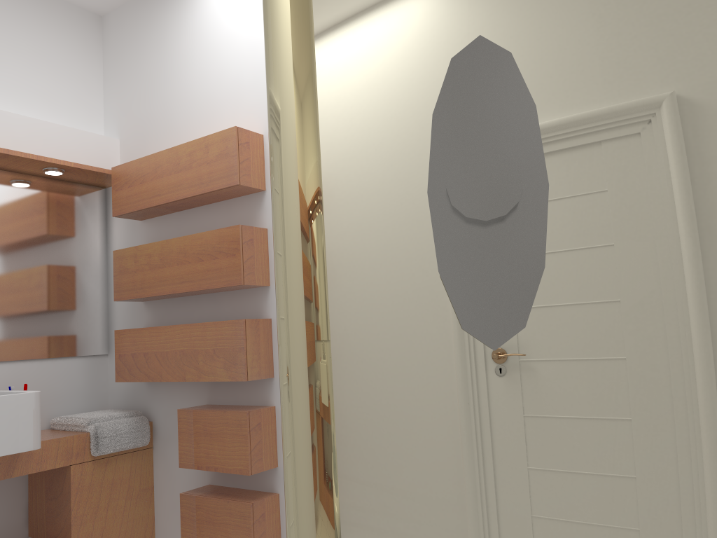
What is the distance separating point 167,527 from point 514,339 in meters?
3.09

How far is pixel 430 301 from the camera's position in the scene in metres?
0.22

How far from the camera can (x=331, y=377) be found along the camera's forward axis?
0.22 metres

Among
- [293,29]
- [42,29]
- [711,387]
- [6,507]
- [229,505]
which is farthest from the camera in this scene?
[42,29]

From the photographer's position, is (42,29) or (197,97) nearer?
(197,97)

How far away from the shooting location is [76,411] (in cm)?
308

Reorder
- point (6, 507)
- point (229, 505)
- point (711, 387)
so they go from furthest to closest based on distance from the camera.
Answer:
point (6, 507), point (229, 505), point (711, 387)

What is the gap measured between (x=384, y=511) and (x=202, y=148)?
261 cm

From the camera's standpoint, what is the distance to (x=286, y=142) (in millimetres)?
219

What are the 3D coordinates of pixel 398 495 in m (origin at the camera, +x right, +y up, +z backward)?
(0.01, -0.08, -0.21)

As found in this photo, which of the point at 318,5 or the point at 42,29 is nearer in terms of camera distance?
the point at 318,5

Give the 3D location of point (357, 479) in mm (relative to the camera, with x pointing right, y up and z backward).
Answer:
(0, -73, -217)

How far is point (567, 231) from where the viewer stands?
21 centimetres

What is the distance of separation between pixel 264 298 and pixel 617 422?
8.12 feet

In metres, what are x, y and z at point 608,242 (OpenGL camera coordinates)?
(0.08, 0.01, -0.21)

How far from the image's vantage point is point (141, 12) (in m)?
3.23

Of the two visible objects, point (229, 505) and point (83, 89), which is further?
point (83, 89)

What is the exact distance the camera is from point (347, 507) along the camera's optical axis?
22 centimetres

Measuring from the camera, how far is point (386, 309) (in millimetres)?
220

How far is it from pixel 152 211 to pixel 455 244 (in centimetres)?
293

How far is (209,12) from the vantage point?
2926 mm

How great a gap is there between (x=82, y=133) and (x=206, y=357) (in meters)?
1.40

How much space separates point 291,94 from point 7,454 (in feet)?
8.27
